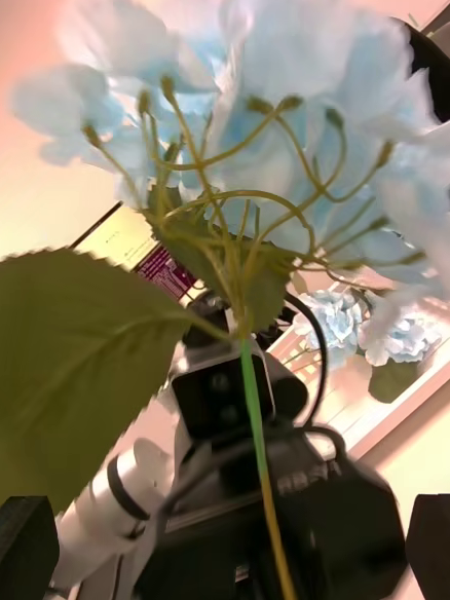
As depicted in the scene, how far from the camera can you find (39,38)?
78.95 inches

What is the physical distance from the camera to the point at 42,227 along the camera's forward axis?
208.0 centimetres

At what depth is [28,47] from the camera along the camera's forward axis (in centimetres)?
201.8

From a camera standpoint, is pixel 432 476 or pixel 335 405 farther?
pixel 335 405

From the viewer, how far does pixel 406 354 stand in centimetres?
60.2

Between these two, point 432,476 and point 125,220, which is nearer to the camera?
point 432,476

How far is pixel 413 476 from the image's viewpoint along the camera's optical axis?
0.473 m

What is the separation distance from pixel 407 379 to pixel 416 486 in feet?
0.541

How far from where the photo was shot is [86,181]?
2.056 metres

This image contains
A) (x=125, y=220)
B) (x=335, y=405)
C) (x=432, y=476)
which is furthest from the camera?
(x=125, y=220)

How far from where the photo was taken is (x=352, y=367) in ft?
2.315

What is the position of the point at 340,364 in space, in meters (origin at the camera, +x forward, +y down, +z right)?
(0.703, 0.112, 0.201)

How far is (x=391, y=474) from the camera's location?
499 mm

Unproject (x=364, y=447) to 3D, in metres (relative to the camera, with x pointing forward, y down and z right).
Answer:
(0.527, 0.195, 0.183)

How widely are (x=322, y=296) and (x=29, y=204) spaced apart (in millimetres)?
1870

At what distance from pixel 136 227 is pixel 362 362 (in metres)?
1.622

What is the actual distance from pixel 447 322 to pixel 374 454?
8.92 inches

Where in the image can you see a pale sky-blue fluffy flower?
(289, 111)
